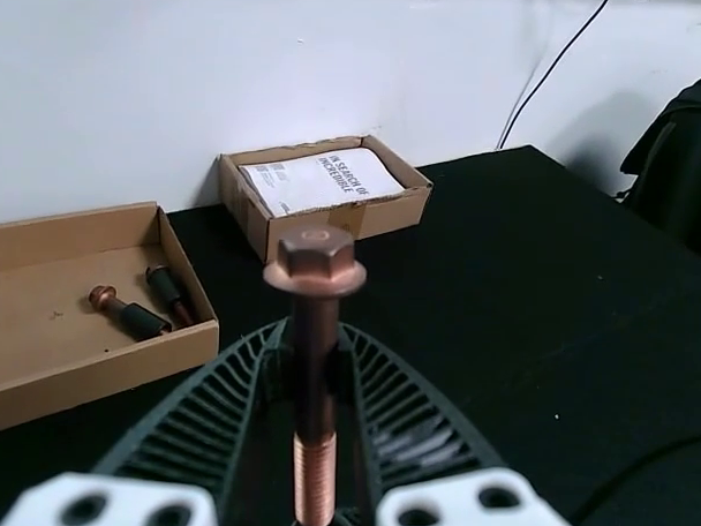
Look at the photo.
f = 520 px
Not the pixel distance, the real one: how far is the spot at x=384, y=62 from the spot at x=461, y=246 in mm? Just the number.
203
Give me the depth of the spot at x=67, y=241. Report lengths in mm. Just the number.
415
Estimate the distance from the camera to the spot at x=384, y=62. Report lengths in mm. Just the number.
531
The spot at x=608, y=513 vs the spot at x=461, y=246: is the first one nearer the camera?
Yes
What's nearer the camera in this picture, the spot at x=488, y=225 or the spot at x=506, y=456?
spot at x=506, y=456
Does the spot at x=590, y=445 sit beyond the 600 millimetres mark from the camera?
No
